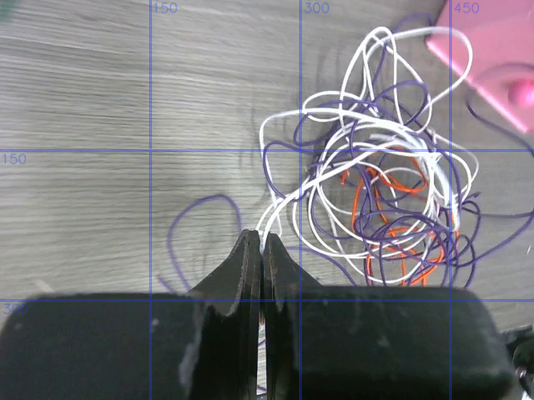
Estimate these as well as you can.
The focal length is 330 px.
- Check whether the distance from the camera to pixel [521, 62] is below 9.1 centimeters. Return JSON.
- {"result": false}
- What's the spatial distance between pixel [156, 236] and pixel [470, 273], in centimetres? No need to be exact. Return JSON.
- {"result_cm": 29}
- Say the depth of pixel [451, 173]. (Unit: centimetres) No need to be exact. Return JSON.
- {"result_cm": 27}
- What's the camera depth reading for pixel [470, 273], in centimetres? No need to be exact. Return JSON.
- {"result_cm": 31}
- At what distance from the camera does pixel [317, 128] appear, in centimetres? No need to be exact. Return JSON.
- {"result_cm": 22}
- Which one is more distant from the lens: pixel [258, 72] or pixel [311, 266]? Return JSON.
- {"result": "pixel [311, 266]"}
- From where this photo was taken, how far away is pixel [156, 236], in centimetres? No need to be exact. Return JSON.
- {"result_cm": 19}
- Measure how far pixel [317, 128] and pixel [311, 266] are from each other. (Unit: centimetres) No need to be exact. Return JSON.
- {"result_cm": 10}
